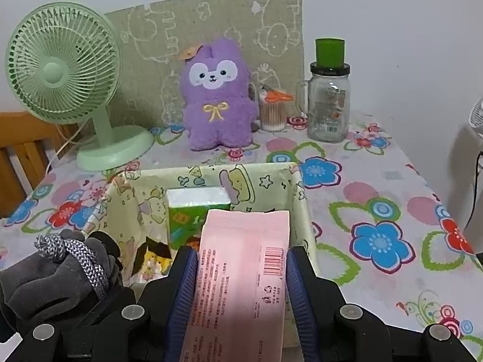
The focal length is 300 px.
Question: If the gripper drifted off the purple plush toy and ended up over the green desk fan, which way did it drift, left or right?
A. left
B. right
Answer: A

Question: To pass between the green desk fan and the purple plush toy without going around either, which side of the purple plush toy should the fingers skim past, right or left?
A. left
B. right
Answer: A

